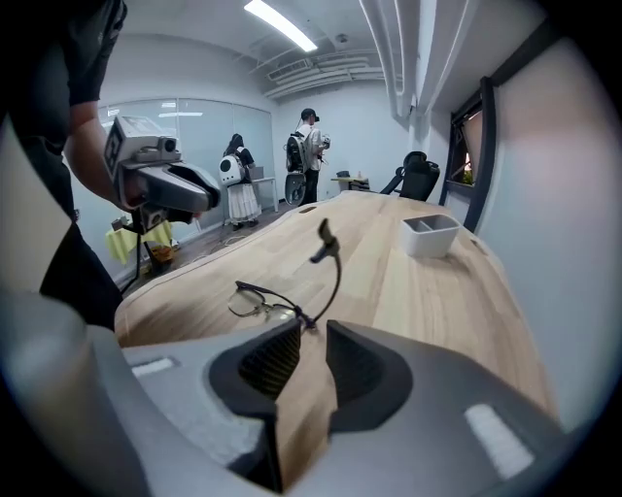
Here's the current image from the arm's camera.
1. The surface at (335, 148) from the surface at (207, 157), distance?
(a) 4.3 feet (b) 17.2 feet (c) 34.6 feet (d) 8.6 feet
d
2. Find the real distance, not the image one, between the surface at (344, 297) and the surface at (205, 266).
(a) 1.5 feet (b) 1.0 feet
b
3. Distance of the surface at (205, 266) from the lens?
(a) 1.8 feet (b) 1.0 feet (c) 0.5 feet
b
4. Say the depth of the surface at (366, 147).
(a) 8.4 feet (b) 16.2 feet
a
